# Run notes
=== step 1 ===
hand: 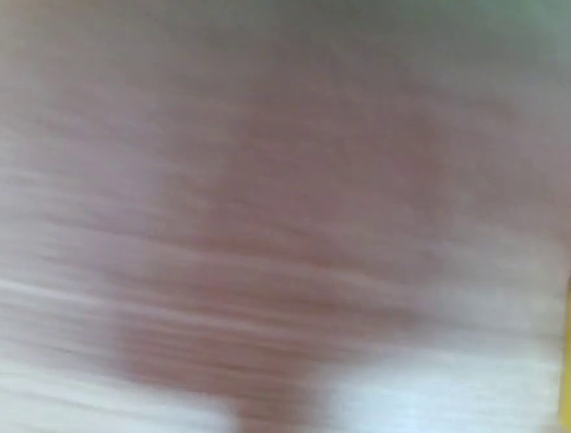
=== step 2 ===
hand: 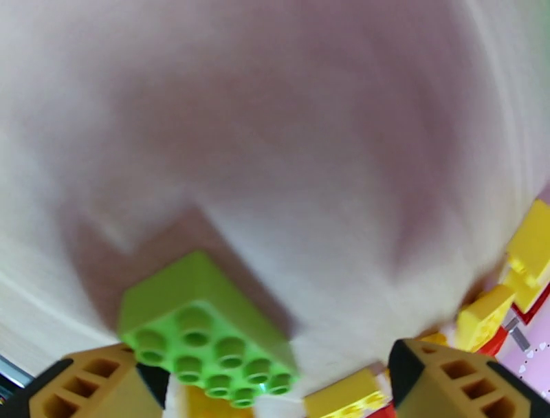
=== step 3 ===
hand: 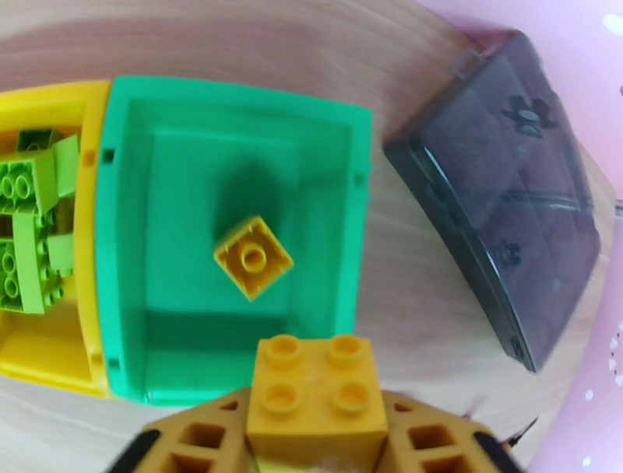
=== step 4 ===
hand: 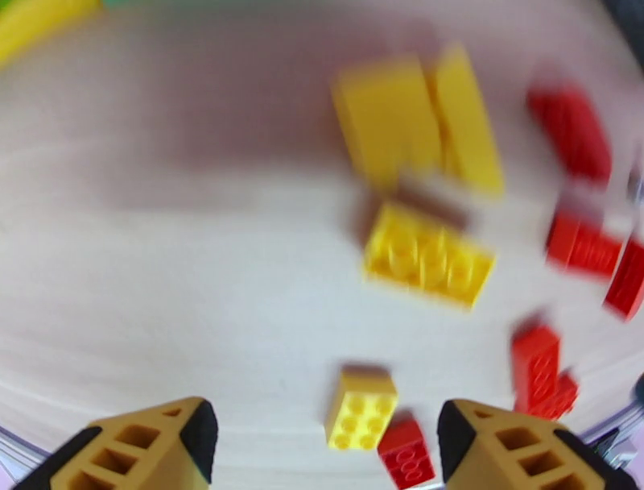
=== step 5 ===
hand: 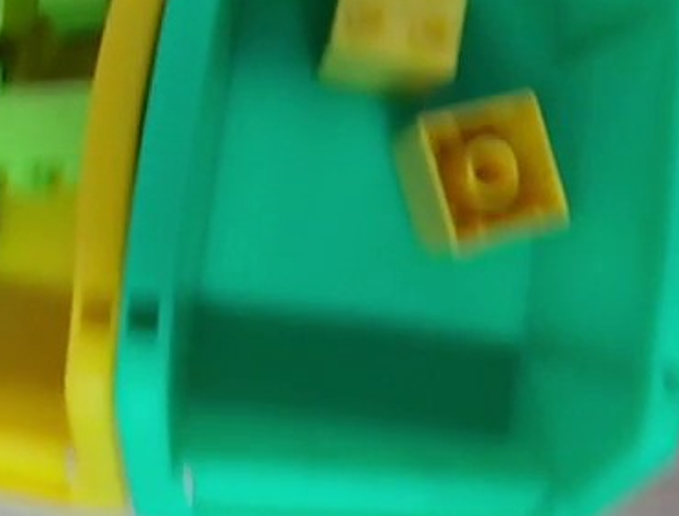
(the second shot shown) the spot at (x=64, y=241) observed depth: 2.6 inches
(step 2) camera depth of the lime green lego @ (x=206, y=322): 2.6 inches
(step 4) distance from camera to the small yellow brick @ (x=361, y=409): 6.8 inches
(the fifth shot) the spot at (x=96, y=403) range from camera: 5.6 inches
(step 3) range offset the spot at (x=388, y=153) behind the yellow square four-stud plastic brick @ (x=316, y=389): 6.1 inches
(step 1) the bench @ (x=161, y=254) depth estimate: 4.0 inches
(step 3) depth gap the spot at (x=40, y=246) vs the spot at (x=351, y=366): 2.4 inches
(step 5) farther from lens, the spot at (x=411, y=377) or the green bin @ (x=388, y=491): the spot at (x=411, y=377)
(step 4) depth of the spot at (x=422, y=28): 5.2 inches
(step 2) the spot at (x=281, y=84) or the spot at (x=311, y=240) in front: the spot at (x=281, y=84)
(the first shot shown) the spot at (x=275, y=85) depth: 3.7 inches
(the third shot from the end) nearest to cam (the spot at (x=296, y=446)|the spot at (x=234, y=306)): the spot at (x=296, y=446)
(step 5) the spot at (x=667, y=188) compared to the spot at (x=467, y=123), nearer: the spot at (x=667, y=188)
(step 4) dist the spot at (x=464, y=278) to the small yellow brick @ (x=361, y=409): 3.5 inches
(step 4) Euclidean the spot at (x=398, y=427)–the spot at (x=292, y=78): 8.5 inches
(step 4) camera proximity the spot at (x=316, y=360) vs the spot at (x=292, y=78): the spot at (x=292, y=78)
